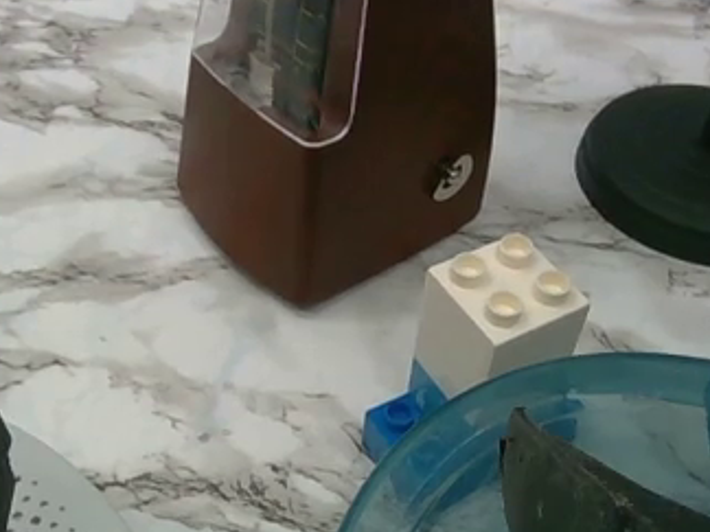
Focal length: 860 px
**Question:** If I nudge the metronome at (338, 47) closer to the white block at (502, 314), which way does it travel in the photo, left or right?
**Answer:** Right

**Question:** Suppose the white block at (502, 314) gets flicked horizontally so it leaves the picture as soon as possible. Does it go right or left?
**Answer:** Right

